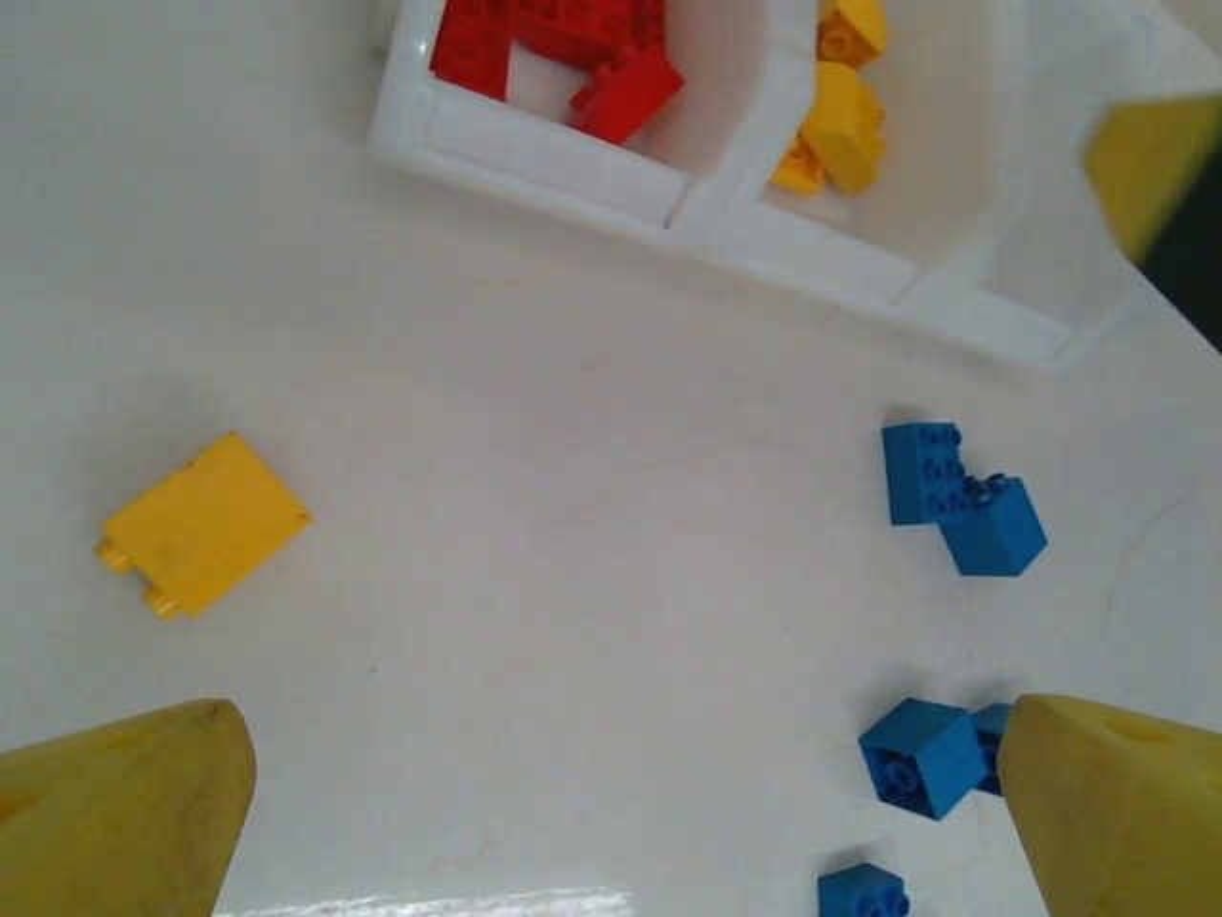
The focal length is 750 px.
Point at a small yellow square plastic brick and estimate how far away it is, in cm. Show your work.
Pixel: (197, 533)
Endpoints: (161, 483), (240, 578)
Span in the image = sqrt((240 - 161)**2 + (578 - 483)**2) = 124 px
Real span ~ 3.1 cm
Distance = focal length * real span / span in the image = 750 * 3.1 / 124 = 18.8 cm
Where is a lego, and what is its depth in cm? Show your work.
Pixel: (923, 753)
Endpoints: (878, 796), (970, 719)
Span in the image = sqrt((970 - 878)**2 + (796 - 719)**2) = 120 px
Real span ~ 5.3 cm
Distance = focal length * real span / span in the image = 750 * 5.3 / 120 = 33.1 cm
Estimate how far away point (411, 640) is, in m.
0.242
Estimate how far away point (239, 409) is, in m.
0.224
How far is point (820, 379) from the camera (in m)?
0.347
